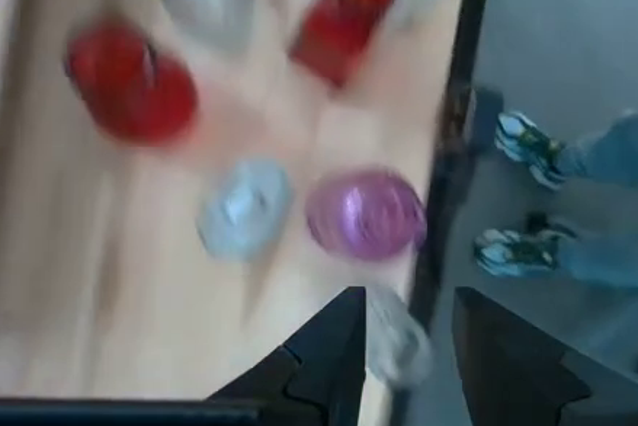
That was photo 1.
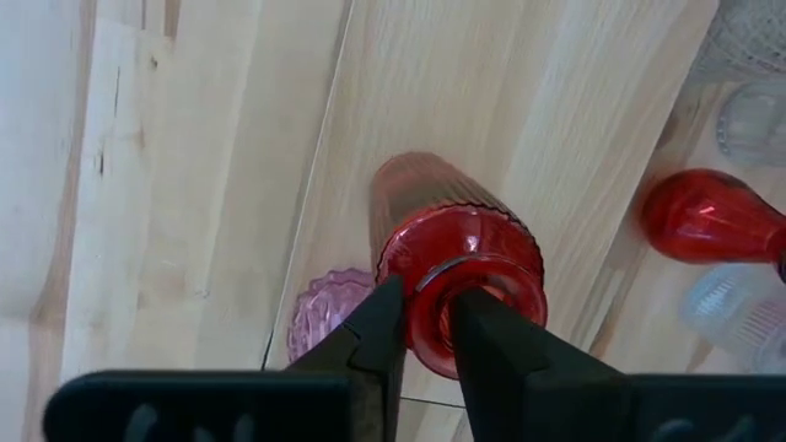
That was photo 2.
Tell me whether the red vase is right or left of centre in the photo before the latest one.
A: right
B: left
B
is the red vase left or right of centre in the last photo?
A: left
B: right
B
